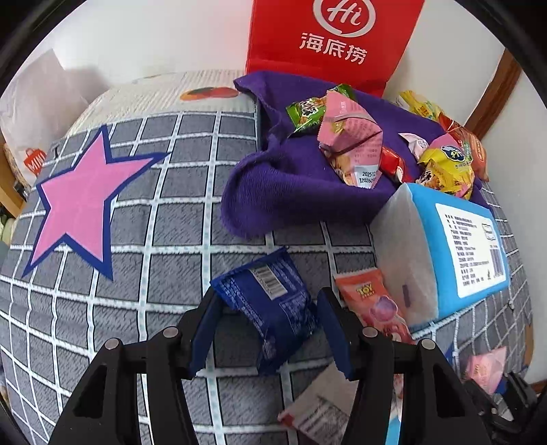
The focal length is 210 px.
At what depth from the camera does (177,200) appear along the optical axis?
0.145m

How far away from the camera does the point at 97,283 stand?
0.107 meters

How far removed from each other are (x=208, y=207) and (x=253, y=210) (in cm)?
3.7

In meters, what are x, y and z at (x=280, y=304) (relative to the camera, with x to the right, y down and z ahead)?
(0.006, 0.035, 0.106)

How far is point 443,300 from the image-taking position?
80 millimetres

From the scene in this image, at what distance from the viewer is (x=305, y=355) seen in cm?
11.0

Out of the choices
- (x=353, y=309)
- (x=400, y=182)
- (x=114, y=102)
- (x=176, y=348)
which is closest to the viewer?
(x=176, y=348)

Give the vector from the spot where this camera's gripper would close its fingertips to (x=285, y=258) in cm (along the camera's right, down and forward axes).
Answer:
(1.0, -2.2, 0.2)

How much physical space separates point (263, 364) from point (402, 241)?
0.112 metres

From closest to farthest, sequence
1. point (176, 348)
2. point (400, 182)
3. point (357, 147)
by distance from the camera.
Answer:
point (176, 348) → point (357, 147) → point (400, 182)

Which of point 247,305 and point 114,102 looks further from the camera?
point 114,102

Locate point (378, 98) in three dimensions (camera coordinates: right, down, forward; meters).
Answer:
(0.164, -0.210, 0.233)

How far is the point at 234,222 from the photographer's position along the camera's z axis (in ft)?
0.428

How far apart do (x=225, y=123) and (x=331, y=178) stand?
122 mm

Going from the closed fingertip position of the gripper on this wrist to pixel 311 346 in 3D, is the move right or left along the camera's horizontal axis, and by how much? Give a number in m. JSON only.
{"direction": "right", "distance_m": 0.026}

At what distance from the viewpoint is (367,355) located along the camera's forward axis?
0.064 m

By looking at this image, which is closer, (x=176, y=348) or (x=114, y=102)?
(x=176, y=348)

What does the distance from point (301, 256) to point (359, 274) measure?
0.044 metres

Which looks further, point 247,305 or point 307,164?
point 307,164

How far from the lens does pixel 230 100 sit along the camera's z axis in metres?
0.225

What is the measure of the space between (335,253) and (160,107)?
0.876ft

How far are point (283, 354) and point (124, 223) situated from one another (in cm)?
14.1

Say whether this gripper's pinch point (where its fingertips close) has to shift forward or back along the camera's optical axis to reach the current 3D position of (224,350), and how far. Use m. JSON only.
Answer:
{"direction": "back", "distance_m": 0.026}

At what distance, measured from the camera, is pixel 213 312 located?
9.5cm

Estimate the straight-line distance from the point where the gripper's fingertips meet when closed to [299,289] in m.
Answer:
0.022

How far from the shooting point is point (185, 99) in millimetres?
220

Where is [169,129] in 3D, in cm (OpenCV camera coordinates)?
(-10.4, -11.2, 17.8)
